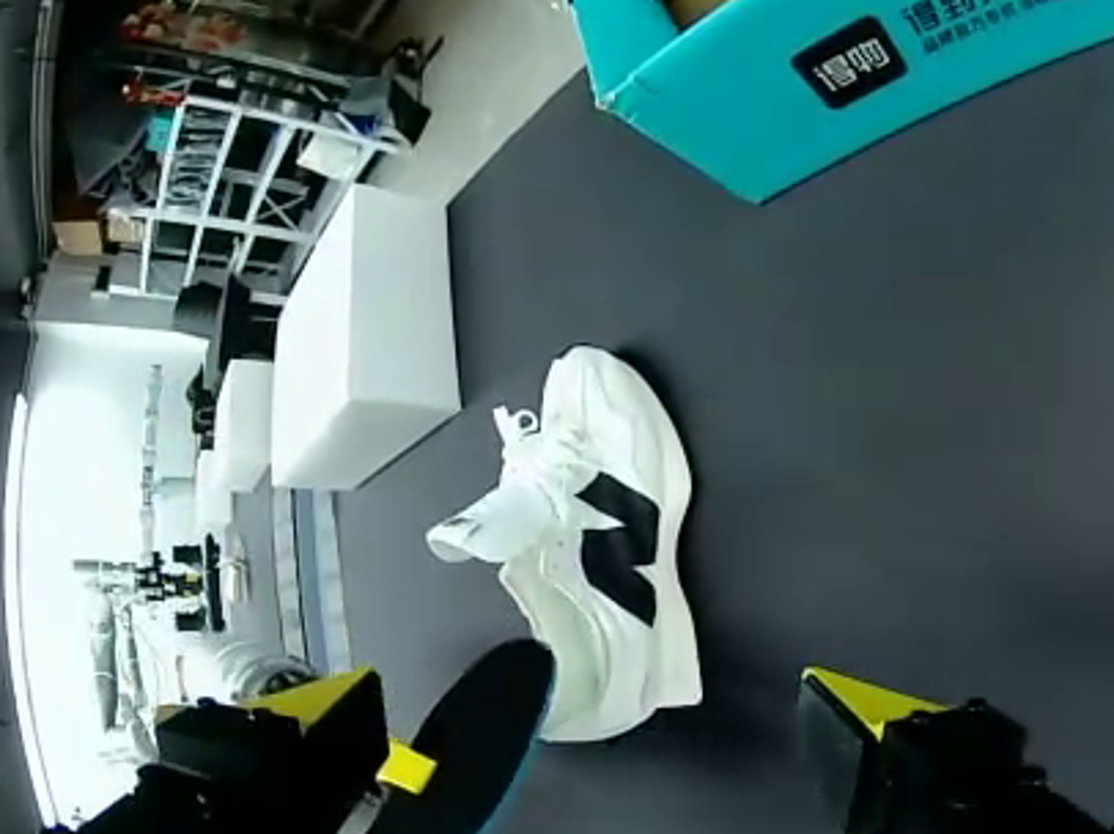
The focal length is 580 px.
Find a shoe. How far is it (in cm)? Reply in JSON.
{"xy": [580, 519], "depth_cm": 37.4}
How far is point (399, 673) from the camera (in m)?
0.773
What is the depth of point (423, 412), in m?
0.636
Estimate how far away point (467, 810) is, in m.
0.240
